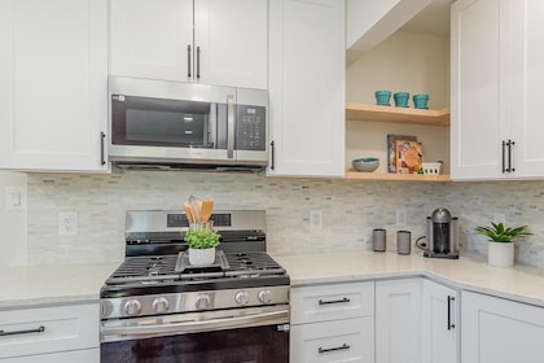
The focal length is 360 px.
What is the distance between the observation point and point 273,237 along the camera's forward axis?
2.36 m

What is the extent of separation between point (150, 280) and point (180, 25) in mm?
1285

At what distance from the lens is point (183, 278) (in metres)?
1.63

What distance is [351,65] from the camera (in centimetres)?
251

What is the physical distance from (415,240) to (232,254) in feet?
4.32

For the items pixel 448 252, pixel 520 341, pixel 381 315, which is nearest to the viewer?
pixel 520 341

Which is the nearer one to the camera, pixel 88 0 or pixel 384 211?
pixel 88 0

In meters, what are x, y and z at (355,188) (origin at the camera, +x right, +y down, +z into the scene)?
(0.59, 0.05, 2.49)

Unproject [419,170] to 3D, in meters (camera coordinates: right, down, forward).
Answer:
(1.06, -0.08, 2.50)

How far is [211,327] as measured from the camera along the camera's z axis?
1589 mm

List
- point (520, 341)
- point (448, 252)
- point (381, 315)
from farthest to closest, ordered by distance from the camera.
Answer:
point (448, 252) > point (381, 315) > point (520, 341)

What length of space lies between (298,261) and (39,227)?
1.42 metres

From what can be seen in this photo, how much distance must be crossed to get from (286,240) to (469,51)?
5.19 ft

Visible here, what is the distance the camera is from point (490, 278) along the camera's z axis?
1.64 meters

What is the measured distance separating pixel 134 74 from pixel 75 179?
0.69 m

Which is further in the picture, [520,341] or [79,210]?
[79,210]

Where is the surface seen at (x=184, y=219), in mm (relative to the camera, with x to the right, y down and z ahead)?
(-494, 226, 2208)

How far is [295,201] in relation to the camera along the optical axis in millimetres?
2404

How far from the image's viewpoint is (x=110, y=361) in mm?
1530

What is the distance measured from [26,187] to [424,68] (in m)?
2.65

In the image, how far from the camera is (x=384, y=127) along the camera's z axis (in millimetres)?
2562

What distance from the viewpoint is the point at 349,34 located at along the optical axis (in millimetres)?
2144

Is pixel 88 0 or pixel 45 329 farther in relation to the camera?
pixel 88 0
